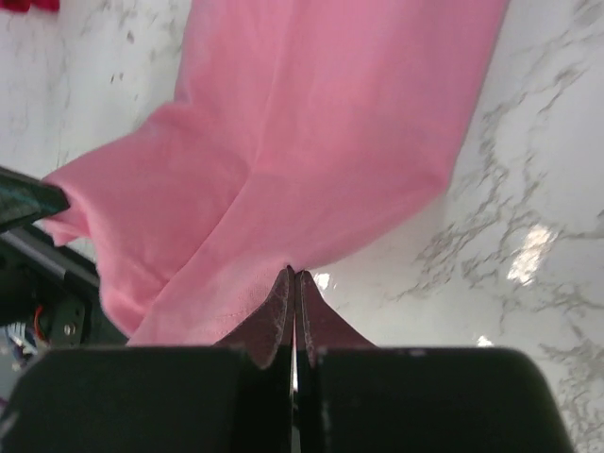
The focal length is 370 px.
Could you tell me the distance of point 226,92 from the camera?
10.49 inches

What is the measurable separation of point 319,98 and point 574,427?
241 mm

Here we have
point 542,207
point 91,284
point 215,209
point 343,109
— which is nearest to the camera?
point 542,207

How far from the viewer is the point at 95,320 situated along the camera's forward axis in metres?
0.38

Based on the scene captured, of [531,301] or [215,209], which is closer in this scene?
[531,301]

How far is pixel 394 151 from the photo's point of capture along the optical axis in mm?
221

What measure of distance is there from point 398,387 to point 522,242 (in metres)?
0.21

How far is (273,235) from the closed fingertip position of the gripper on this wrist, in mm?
90

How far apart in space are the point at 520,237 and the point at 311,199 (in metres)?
0.12

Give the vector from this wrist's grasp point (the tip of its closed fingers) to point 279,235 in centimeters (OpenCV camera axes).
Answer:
(-1.1, -1.6, 8.5)

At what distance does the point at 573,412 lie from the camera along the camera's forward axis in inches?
7.98

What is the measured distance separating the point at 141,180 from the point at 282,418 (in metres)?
0.21

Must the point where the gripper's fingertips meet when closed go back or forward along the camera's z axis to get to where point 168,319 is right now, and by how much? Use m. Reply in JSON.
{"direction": "forward", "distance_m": 0.051}

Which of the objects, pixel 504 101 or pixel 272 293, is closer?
pixel 272 293

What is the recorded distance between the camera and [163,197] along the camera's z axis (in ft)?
0.79

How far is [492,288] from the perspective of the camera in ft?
0.70

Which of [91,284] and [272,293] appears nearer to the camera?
[272,293]

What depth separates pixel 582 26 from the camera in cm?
18.2

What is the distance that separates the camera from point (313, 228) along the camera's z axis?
0.23m

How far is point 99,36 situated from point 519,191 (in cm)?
36.4

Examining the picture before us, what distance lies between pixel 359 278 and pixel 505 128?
0.12m

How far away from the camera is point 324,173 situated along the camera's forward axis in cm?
24.0

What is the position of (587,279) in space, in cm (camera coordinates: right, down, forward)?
(15.2, 2.8, 19.3)

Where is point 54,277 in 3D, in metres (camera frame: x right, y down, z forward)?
(-0.263, 0.054, 0.391)

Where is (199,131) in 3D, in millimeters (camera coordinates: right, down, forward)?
(-74, -70, 271)

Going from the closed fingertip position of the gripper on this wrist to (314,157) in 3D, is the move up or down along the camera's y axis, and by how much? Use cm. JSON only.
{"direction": "up", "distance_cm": 6.7}

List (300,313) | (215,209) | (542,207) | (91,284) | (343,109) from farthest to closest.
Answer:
(91,284) > (215,209) > (343,109) > (542,207) > (300,313)
